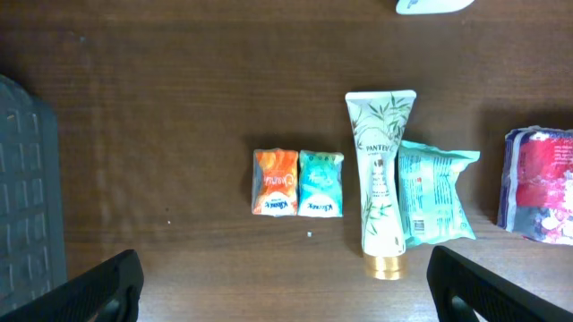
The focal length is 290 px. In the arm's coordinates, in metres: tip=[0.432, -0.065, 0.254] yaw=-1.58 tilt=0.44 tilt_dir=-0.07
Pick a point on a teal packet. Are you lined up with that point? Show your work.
Teal packet: pixel (320, 164)
Spot straight below the gripper: (280, 188)
Error right in the picture ≈ 0.045 m
Error up in the picture ≈ 0.027 m
Picture right, in the arm's axes = (cos(yaw), sin(yaw)) = (cos(-1.58), sin(-1.58)) = (-0.009, -1.000)
Picture up, in the arm's axes = (-sin(yaw), cos(yaw)) = (1.000, -0.009)
Move = error right * picture right + error up * picture up = 0.045 * (-0.009, -1.000) + 0.027 * (1.000, -0.009) = (0.027, -0.045) m
New position = tip + move = (0.432, -0.065) + (0.027, -0.045) = (0.459, -0.110) m
Length of the move = sqrt(0.027^2 + (-0.045)^2) = 0.052 m
Lined up (within 0.02 m)? 0.052 >= 0.02, so no
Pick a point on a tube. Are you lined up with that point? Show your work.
Tube: pixel (379, 108)
Spot straight below the gripper: (280, 188)
Error right in the picture ≈ 0.108 m
Error up in the picture ≈ 0.090 m
Picture right, in the arm's axes = (cos(yaw), sin(yaw)) = (cos(-1.58), sin(-1.58)) = (-0.009, -1.000)
Picture up, in the arm's axes = (-sin(yaw), cos(yaw)) = (1.000, -0.009)
Move = error right * picture right + error up * picture up = 0.108 * (-0.009, -1.000) + 0.090 * (1.000, -0.009) = (0.089, -0.109) m
New position = tip + move = (0.432, -0.065) + (0.089, -0.109) = (0.521, -0.174) m
Length of the move = sqrt(0.089^2 + (-0.109)^2) = 0.141 m
Lined up (within 0.02 m)? 0.141 >= 0.02, so no
